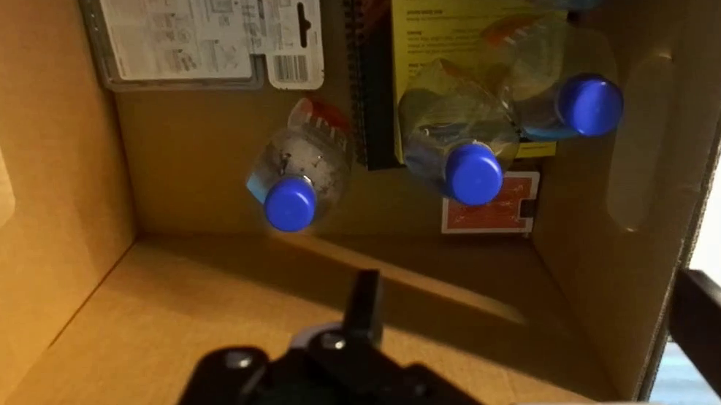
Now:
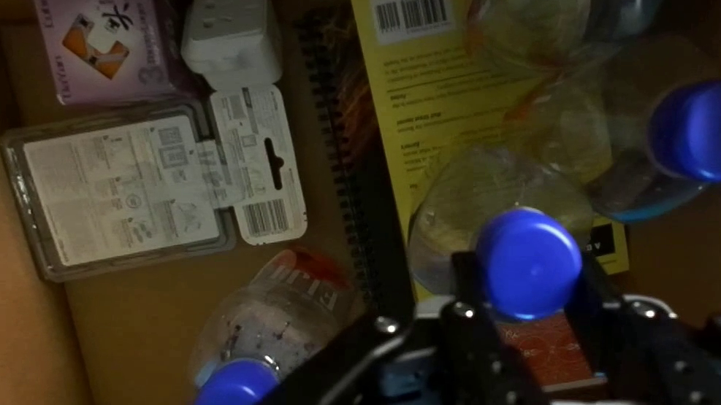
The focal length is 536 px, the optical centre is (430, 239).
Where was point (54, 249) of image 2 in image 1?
[114, 64]
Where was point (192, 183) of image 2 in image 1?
[234, 29]
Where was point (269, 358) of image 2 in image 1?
[308, 179]
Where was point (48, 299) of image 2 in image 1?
[105, 104]
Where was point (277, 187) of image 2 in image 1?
[303, 45]
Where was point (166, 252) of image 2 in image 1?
[206, 82]
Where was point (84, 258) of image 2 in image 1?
[139, 76]
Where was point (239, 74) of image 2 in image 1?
out of view
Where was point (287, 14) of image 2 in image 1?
out of view
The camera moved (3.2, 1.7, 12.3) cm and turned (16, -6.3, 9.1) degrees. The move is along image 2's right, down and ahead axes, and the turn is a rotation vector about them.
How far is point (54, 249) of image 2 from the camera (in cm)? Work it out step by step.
Same point in image 1: (114, 64)
Lens distortion: small
Without the rotation = (114, 64) rotated by (-16, 6.3, -9.1) degrees = (189, 266)
Parallax in x = 189 - 54 = 135 px
Pixels from centre = 189 - 430 = -241 px
Depth = (focal length * move right - pixels from centre * move ahead) / parallax = (536 * 3.2 - (-241) * 12.3) / 135 = (1715.2 - (-2964.3)) / 135 = 4679.5 / 135 = 34.7 cm
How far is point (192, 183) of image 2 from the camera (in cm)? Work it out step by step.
Same point in image 1: (234, 29)
Lens distortion: small
Without the rotation = (234, 29) rotated by (-16, 6.3, -9.1) degrees = (291, 218)
Parallax in x = 291 - 192 = 99 px
Pixels from centre = 291 - 430 = -139 px
Depth = (focal length * move right - pixels from centre * move ahead) / parallax = (536 * 3.2 - (-139) * 12.3) / 99 = (1715.2 - (-1709.7)) / 99 = 3424.9 / 99 = 34.6 cm
